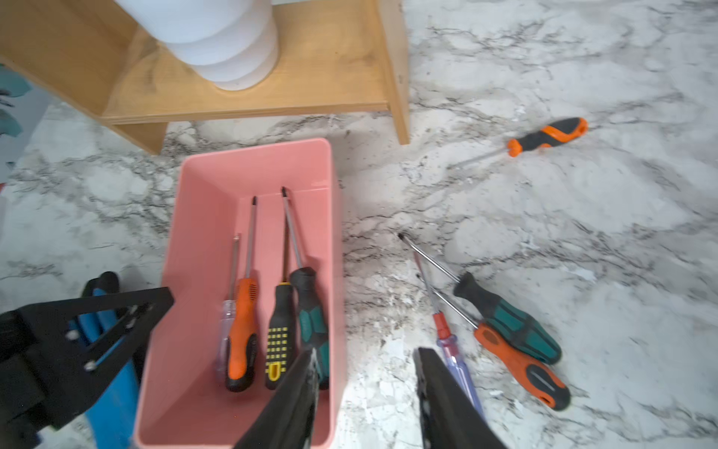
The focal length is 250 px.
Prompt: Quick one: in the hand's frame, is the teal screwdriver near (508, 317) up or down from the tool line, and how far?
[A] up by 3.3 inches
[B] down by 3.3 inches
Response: B

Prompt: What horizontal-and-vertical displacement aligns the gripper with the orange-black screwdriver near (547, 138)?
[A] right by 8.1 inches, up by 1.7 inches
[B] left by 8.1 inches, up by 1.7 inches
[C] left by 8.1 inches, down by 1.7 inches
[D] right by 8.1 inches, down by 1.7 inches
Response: A

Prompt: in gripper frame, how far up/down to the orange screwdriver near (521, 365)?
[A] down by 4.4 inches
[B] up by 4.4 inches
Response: A

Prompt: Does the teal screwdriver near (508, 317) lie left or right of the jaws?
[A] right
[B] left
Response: A

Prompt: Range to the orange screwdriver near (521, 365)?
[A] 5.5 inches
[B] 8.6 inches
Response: B

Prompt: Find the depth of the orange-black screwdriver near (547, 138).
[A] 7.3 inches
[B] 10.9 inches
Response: B

